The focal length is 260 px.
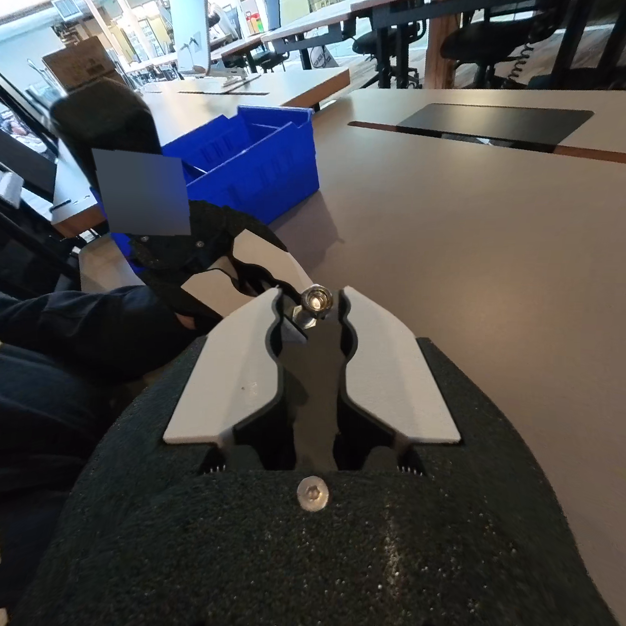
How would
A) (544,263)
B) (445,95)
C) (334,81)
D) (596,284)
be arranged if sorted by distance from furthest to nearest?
(334,81) → (445,95) → (544,263) → (596,284)

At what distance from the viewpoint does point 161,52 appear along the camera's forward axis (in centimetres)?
439.2

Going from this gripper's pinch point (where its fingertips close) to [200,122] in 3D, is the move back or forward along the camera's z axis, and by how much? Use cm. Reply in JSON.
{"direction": "forward", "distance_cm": 58.9}

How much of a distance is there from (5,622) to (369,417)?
0.483ft

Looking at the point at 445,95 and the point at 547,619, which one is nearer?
the point at 547,619

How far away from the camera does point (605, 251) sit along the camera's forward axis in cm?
22.2

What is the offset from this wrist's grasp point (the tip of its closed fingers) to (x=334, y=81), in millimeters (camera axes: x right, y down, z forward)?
(52, -555, 500)

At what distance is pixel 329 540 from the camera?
4.3cm

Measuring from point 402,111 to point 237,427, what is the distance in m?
0.651

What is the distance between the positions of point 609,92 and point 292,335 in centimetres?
56.8

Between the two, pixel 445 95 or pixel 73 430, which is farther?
pixel 445 95

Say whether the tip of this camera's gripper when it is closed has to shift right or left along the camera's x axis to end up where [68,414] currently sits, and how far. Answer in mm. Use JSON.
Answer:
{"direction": "left", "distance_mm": 163}

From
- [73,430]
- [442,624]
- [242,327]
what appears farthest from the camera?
[73,430]

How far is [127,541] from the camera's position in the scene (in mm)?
43

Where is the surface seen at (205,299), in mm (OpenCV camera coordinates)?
(-72, -9, 175)

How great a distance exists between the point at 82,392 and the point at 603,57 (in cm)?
222.1

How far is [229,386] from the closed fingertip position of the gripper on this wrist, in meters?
0.079

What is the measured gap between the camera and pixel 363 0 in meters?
1.574

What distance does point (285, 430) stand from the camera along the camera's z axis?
202mm

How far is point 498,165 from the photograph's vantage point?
0.332 m

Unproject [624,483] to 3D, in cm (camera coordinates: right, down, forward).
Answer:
(16.5, 9.0, 13.9)

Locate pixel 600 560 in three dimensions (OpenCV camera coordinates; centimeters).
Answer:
(13.8, 11.9, 12.6)

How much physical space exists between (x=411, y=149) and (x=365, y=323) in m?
0.434

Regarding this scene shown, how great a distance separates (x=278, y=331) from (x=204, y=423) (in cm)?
4.4

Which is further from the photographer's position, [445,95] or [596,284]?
[445,95]

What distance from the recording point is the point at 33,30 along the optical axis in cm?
374.4

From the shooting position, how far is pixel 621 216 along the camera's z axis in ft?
0.784
